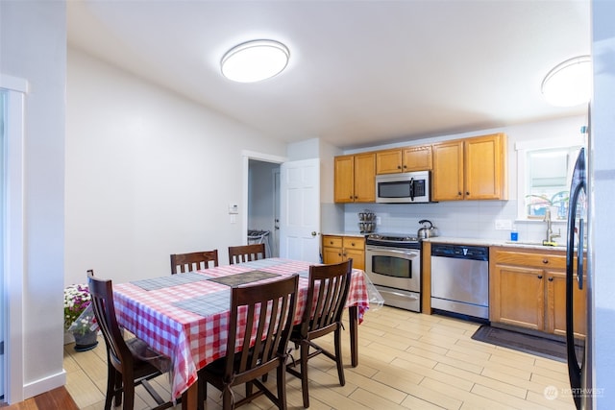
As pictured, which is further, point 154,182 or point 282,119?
point 282,119

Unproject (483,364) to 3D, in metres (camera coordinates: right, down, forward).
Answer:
(1.43, 1.29, 2.48)

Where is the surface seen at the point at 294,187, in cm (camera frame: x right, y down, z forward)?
(-20, -26, 461)

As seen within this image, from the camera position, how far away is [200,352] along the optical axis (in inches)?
55.5

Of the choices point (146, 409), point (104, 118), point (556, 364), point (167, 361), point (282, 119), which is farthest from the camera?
point (282, 119)

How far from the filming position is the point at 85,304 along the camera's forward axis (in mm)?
2590

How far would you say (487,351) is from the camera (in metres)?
2.70

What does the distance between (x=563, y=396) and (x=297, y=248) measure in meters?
3.18

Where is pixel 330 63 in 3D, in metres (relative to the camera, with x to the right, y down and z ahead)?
(0.21, -1.28, 2.79)

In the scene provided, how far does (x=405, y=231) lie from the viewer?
4410mm

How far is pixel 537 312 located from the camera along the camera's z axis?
2957 millimetres

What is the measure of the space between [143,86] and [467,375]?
13.3 feet

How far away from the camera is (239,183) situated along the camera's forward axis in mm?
4215

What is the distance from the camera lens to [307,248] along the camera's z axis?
14.5ft

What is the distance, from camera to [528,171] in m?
3.55

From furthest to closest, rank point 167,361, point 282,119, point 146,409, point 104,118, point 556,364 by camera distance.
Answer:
1. point 282,119
2. point 104,118
3. point 556,364
4. point 146,409
5. point 167,361

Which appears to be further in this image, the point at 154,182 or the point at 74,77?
the point at 154,182

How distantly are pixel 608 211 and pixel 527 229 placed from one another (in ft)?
10.2

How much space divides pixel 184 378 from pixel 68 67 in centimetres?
301

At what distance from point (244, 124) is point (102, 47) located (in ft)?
5.95

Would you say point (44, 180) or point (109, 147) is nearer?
point (44, 180)

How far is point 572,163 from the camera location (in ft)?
10.7

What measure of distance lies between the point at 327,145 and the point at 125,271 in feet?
10.4
